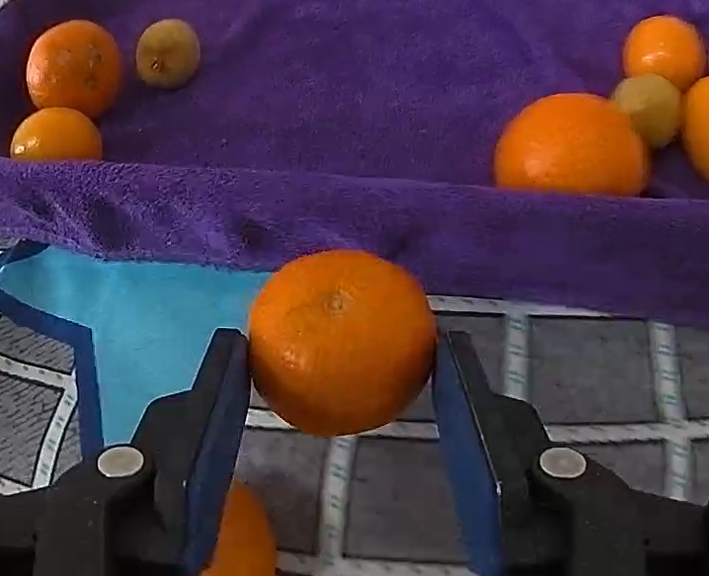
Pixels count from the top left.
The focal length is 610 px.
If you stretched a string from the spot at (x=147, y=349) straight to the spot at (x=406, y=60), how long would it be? Approx. 14.2 centimetres
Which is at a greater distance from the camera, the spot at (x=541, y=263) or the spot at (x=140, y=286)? The spot at (x=140, y=286)
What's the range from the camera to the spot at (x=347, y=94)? Approx. 21.5 centimetres
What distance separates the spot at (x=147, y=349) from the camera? Approx. 17.6 centimetres
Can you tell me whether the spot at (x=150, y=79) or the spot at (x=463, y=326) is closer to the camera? The spot at (x=463, y=326)
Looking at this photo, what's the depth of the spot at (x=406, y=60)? Approx. 22.1 centimetres
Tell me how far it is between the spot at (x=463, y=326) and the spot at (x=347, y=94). Approx. 10.0 centimetres
